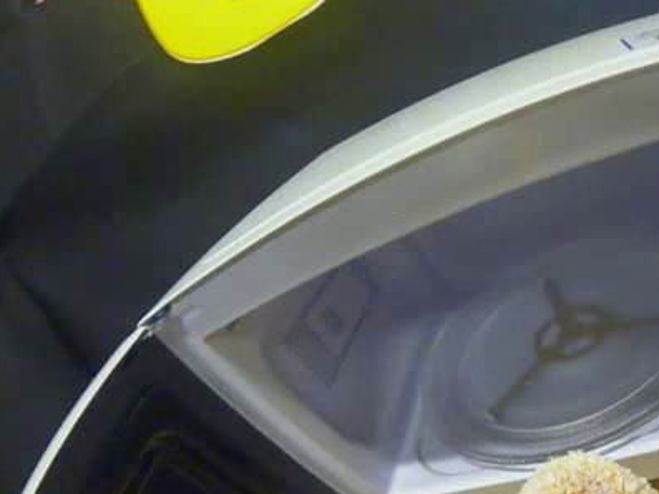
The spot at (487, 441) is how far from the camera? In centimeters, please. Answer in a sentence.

Relative to the camera, the spot at (487, 441) sits at a depth of 29.3 centimeters.

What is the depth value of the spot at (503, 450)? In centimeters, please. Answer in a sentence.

The estimated depth of the spot at (503, 450) from the camera is 27.7 centimeters.

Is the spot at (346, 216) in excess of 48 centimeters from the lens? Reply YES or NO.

NO.

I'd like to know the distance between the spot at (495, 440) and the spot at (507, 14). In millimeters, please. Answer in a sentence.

The real-world distance between the spot at (495, 440) and the spot at (507, 14) is approximately 485 millimeters.

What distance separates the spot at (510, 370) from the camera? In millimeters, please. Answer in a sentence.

The spot at (510, 370) appears at a camera distance of 339 millimeters.

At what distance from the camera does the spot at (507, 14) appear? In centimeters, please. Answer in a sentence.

From where the picture was taken, the spot at (507, 14) is about 51.1 centimeters away.

